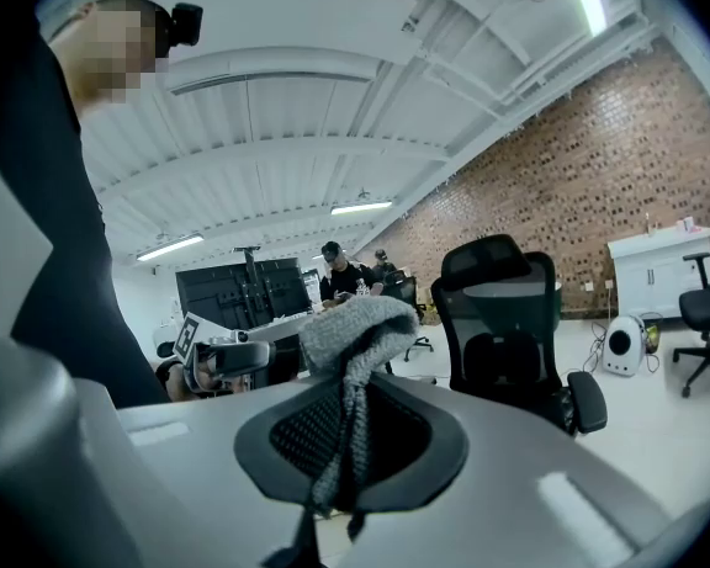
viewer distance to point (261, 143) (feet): 5.3
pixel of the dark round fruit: No dark round fruit in this image
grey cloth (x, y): (354, 333)
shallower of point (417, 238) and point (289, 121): point (289, 121)
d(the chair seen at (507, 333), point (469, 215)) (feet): 9.0
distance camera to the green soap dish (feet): No green soap dish in this image
